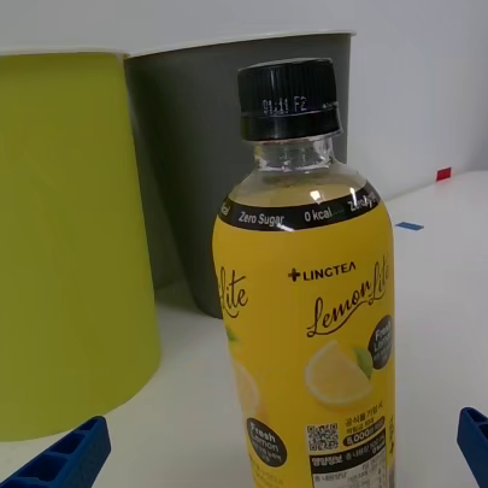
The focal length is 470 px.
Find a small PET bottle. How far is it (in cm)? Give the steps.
Position in the image: (310, 348)
Edges: (224, 323), (392, 319)
Size in pixels = √((392 − 224)² + (323 − 319)²) = 168 px
True size ≈ 5.9 cm
Depth = focal length × true size / size in pixels = 470 × 5.9 / 168 = 16.5 cm
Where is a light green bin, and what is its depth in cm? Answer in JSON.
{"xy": [65, 242], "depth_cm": 27.6}
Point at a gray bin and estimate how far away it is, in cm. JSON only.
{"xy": [200, 162], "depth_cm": 36.6}
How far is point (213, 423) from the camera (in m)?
0.312
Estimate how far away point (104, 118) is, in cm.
28.1
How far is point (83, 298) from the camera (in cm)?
29.6
